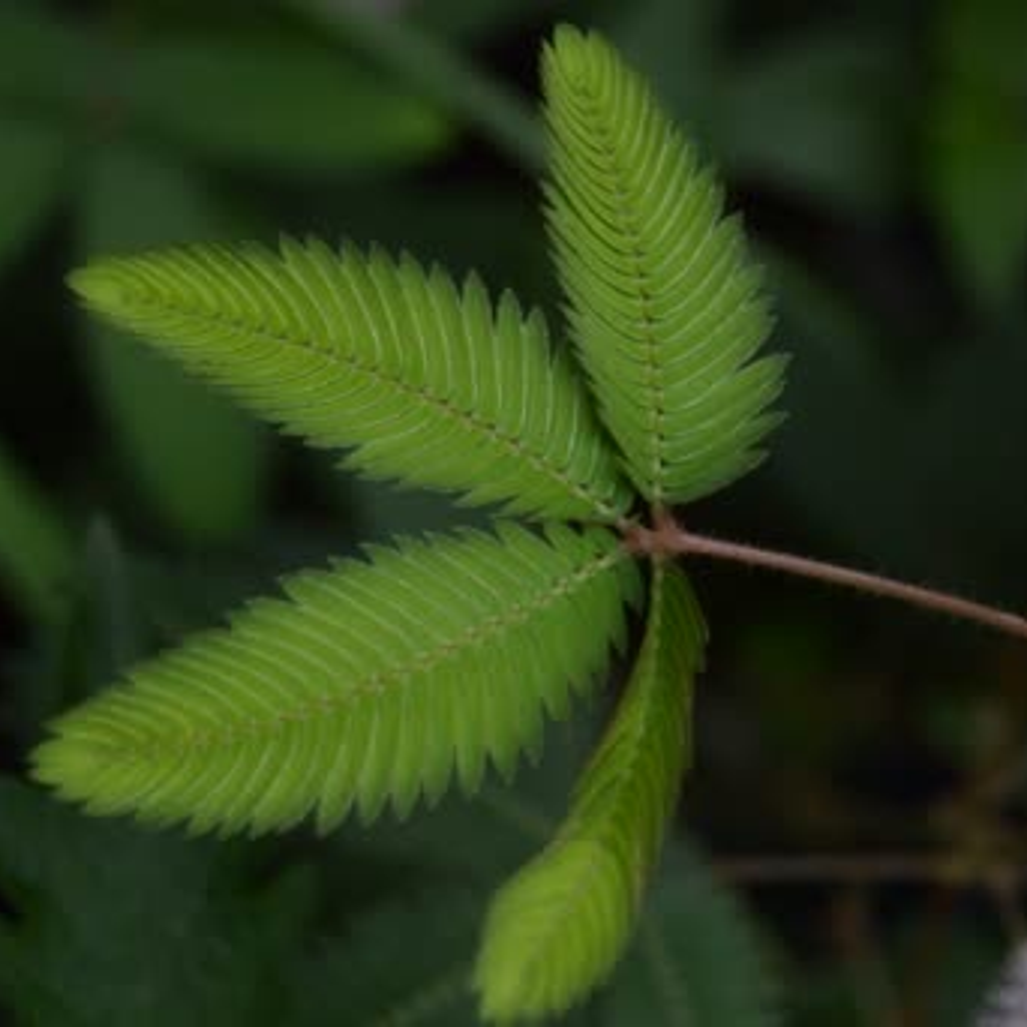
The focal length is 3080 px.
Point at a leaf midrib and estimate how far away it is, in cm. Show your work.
Pixel: (370, 683)
Opposite edges: (118, 755), (629, 557)
Apparent size = sqrt((629 - 118)^2 + (755 - 557)^2) = 548 px
Physical size ≈ 3.9 cm
Distance from the camera = focal length * physical size / apparent size = 3080 * 3.9 / 548 = 21.9 cm
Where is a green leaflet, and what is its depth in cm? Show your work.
Pixel: (352, 683)
Opposite edges: (52, 785), (635, 587)
Apparent size = sqrt((635 - 52)^2 + (785 - 587)^2) = 616 px
Physical size ≈ 4.5 cm
Distance from the camera = focal length * physical size / apparent size = 3080 * 4.5 / 616 = 22.5 cm
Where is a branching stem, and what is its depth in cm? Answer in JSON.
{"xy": [905, 596], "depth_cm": 23.9}
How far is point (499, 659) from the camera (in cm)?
23.2
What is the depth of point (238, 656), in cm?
22.3
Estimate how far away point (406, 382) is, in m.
0.233
